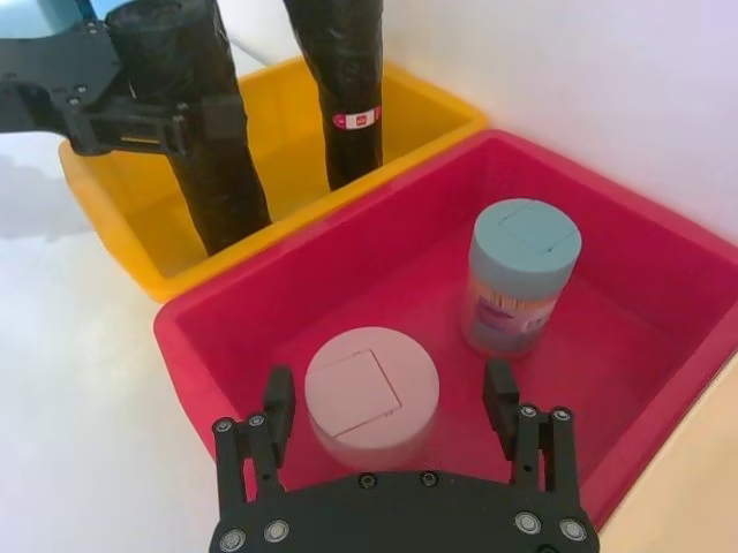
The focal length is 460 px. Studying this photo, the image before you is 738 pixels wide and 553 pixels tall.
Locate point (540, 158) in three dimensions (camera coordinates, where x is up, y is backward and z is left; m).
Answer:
(0.072, -0.276, -0.105)

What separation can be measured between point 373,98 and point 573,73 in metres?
0.118

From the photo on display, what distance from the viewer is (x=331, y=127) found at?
305mm

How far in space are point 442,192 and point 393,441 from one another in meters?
0.182

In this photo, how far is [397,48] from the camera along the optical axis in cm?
35.6

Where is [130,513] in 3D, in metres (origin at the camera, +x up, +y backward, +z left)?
(-0.117, -0.223, 0.117)

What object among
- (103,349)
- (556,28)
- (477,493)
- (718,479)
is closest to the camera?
(477,493)

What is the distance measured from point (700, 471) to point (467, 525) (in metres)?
0.185

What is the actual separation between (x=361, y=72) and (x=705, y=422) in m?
0.264

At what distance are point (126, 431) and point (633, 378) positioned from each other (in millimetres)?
279

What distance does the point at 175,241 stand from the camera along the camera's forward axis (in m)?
0.336

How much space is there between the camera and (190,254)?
0.328 m

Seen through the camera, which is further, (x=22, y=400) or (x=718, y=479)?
(x=22, y=400)

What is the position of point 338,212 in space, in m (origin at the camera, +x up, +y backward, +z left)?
(0.035, -0.249, 0.016)

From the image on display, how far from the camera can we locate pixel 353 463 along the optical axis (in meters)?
0.160

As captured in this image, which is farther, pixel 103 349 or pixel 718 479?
pixel 103 349

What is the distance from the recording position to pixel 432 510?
0.333 ft

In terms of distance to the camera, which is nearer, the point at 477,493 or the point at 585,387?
the point at 477,493

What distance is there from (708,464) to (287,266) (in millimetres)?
227

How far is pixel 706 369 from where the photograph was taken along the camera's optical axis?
172 mm

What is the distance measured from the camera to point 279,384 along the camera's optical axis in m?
0.164

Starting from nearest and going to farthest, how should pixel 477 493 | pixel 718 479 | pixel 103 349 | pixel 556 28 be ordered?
pixel 477 493 < pixel 718 479 < pixel 556 28 < pixel 103 349

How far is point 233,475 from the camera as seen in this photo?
0.421 ft
